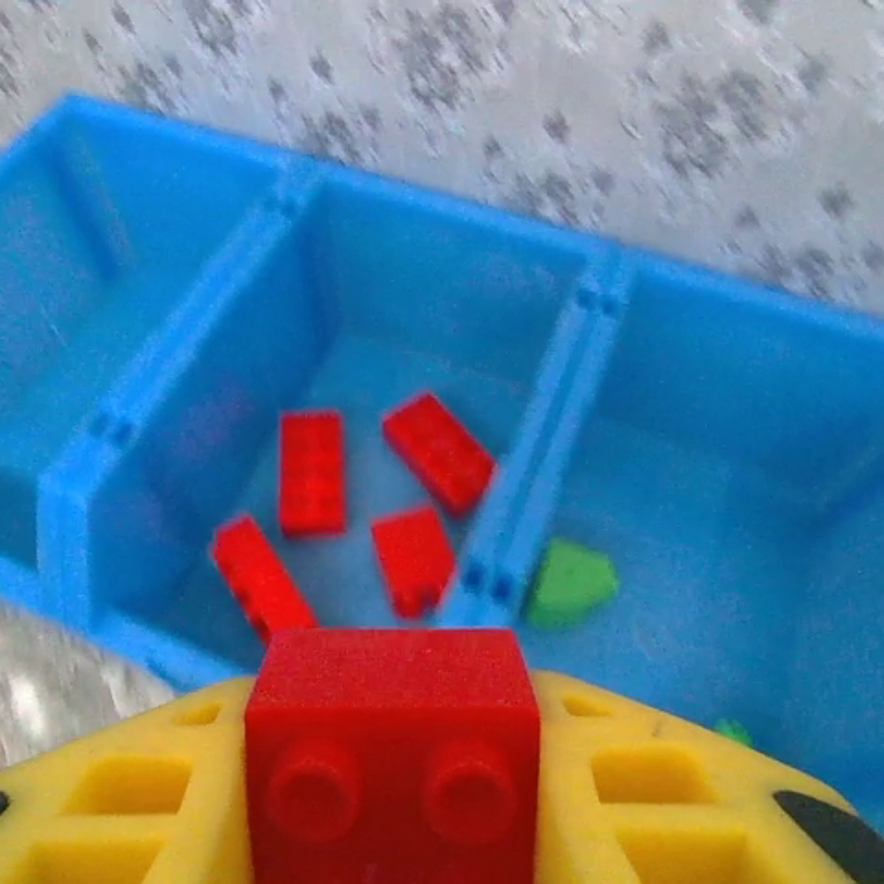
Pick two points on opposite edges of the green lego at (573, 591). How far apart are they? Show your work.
True size ≈ 3.8 cm
Edges: (561, 626), (589, 549)
Apparent size = √((589 - 561)² + (626 - 549)²) = 82 px
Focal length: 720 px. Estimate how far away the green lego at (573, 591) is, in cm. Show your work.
Depth = focal length × true size / apparent size = 720 × 3.8 / 82 = 33.4 cm
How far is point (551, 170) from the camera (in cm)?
33.0
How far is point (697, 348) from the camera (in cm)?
32.8
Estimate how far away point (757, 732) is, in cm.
31.3
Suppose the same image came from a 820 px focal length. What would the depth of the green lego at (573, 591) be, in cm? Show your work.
Depth = focal length × true size / apparent size = 820 × 3.8 / 82 = 38.0 cm
